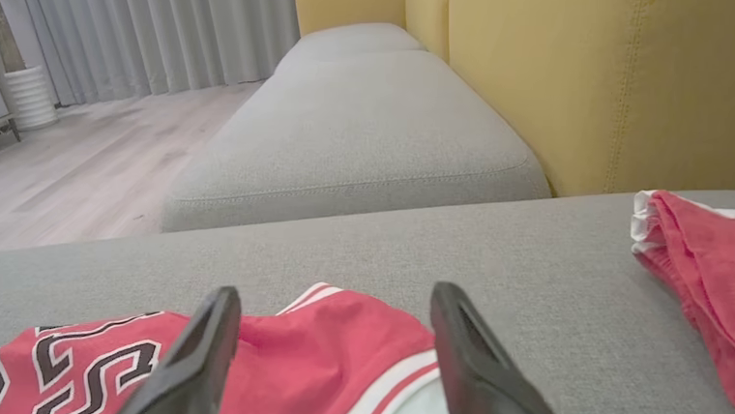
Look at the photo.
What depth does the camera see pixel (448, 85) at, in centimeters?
103.6 centimeters
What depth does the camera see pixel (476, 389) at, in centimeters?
7.9 centimeters
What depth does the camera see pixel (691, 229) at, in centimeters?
26.4 centimeters
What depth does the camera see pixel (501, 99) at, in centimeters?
93.2 centimeters
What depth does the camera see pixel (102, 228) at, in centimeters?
142.3 centimeters
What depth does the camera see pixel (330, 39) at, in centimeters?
225.3 centimeters
